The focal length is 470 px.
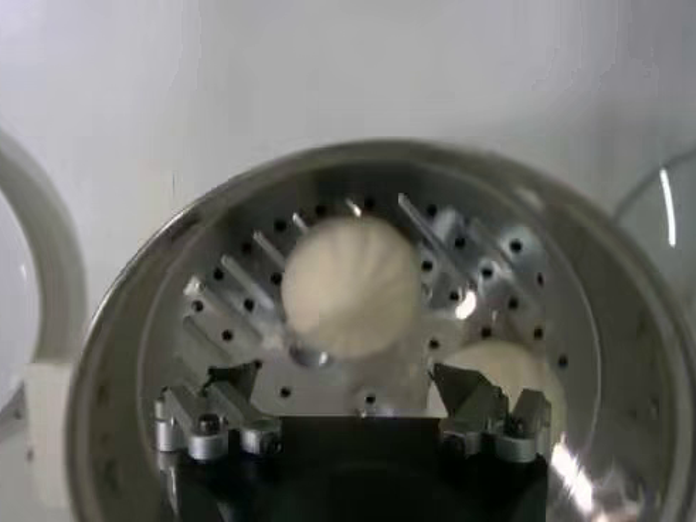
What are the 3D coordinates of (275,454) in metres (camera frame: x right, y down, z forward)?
(-0.023, 0.062, 0.146)

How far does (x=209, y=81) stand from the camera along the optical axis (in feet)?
1.251

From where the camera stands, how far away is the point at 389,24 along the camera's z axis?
38.4 cm

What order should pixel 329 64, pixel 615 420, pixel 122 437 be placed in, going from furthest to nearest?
pixel 329 64 > pixel 615 420 > pixel 122 437

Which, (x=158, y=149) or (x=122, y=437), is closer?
(x=122, y=437)

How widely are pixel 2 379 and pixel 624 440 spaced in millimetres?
484

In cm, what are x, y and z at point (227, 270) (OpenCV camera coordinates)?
(-7.1, 0.5, 26.8)

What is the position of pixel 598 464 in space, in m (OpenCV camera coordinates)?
(0.150, 0.122, 0.283)

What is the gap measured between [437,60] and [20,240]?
38.2 cm

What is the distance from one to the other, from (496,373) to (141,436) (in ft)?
0.702

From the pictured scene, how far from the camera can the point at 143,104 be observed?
381mm

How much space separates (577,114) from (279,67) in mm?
258

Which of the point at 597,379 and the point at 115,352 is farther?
the point at 597,379

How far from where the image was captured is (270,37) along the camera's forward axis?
0.379 m

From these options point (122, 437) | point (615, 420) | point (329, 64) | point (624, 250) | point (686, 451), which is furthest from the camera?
point (329, 64)

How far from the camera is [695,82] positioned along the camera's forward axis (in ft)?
1.344

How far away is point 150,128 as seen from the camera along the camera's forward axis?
1.264 feet

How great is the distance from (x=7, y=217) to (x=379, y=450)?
15.05 inches

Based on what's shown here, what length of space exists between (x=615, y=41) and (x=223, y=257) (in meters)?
0.372

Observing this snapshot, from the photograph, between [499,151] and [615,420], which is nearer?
[615,420]

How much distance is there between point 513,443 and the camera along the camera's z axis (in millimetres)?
149

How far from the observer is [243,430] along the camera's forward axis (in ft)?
0.481

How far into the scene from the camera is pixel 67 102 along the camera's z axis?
37.7 cm
